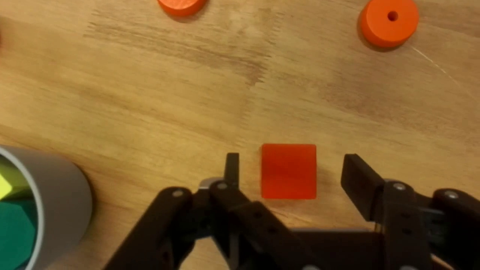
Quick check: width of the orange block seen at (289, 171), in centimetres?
3.3
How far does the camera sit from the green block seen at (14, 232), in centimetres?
15.1
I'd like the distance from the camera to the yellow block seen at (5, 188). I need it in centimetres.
15.5
